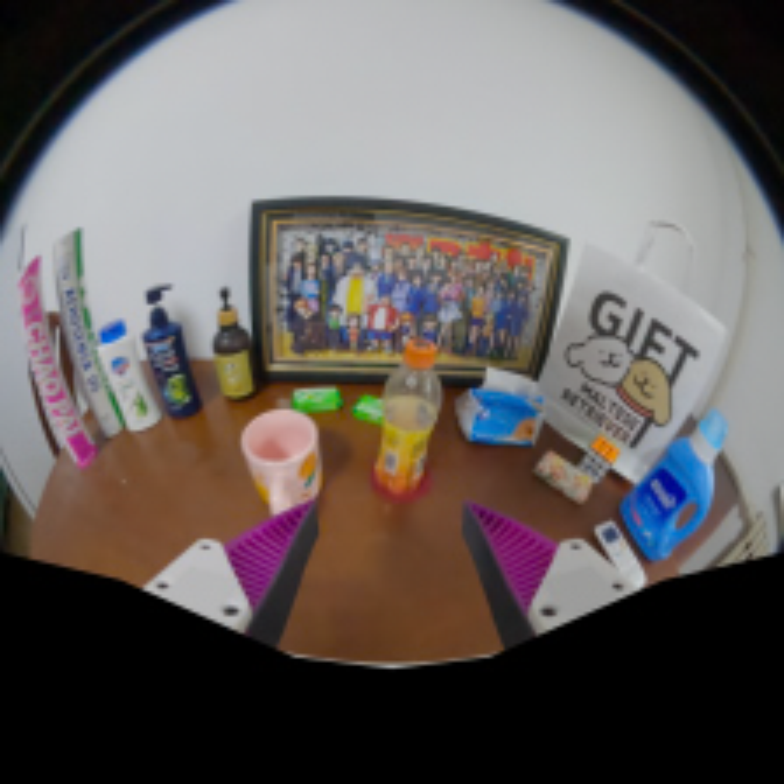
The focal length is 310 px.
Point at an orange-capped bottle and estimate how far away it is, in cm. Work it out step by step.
Position in the image: (411, 425)
Edge pixels: (388, 414), (437, 419)
Size in pixels = sqrt((437 - 388)^2 + (419 - 414)^2) = 49 px
Actual size: about 5.2 cm
Distance from the camera = focal length * actual size / size in pixels = 310 * 5.2 / 49 = 32.9 cm
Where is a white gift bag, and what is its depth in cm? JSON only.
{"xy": [635, 351], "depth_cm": 38.3}
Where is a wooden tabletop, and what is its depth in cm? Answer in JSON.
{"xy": [176, 491], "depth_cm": 34.4}
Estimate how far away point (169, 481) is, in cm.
35.6
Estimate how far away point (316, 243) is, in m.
0.485
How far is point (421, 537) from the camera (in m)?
0.350
